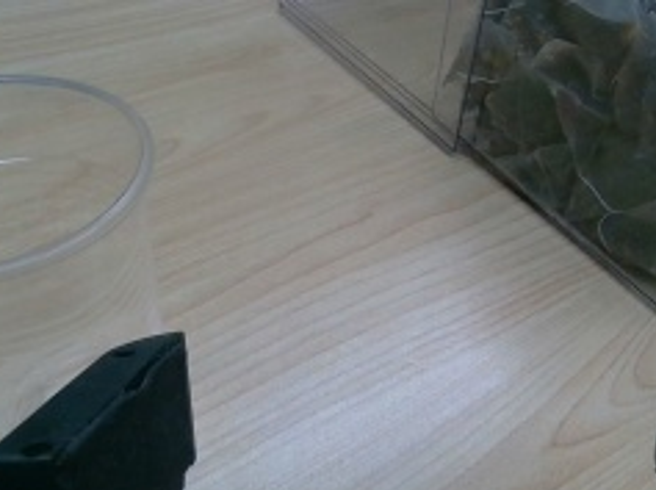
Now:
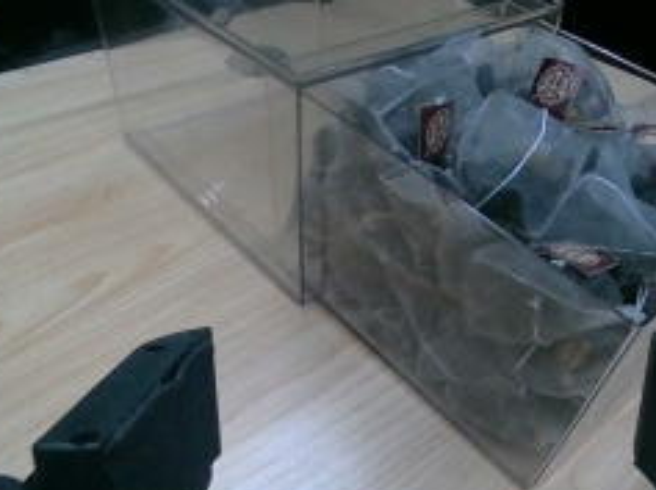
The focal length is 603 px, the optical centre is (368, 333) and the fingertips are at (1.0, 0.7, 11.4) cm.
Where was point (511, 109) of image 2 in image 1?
out of view
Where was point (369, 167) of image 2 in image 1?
out of view
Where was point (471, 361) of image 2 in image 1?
[636, 186]
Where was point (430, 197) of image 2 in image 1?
[627, 9]
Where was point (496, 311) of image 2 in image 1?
out of view
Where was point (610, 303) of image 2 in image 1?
out of view
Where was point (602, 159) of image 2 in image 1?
out of view
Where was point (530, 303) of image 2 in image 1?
out of view
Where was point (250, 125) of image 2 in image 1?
out of view
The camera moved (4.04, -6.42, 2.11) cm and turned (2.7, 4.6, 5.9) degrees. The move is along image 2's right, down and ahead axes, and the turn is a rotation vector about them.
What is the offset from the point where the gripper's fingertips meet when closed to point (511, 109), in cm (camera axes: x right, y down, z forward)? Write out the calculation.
In image 1: out of view, so can't triangulate
Estimated depth ~ 19.6 cm
Right of the camera = (x - centre x) * depth / focal length = (511 - 368) * 19.6 / 603 = 4.6 cm
Down from the camera = (y - centre y) * depth / focal length = (109 - 333) * 19.6 / 603 = -7.3 cm
From the fingertips = (right, down, depth) - fingertips = (4.6, -7.3, 19.6) - (1.0, 0.7, 11.4) = (3.6, -8.0, 8.2) cm
Would closing now pinch that exact spot? no
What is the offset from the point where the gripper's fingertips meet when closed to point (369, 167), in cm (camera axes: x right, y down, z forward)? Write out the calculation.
In image 1: out of view, so can't triangulate
Estimated depth ~ 21.3 cm
Right of the camera = (x - centre x) * depth / focal length = (369 - 368) * 21.3 / 603 = 0.0 cm
Down from the camera = (y - centre y) * depth / focal length = (167 - 333) * 21.3 / 603 = -5.9 cm
From the fingertips = (right, down, depth) - fingertips = (0.0, -5.9, 21.3) - (1.0, 0.7, 11.4) = (-1.0, -6.6, 9.9) cm
Would closing now pinch that exact spot? no
